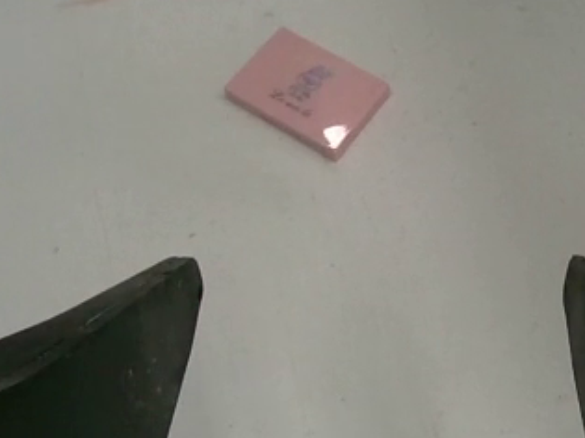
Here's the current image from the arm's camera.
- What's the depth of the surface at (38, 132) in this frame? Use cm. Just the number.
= 41.1
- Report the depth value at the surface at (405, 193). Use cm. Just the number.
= 37.1
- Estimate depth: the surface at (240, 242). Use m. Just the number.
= 0.369
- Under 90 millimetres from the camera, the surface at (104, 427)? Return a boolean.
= False
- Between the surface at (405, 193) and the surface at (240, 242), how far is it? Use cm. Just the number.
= 8.6
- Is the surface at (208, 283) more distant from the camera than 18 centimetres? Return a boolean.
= True
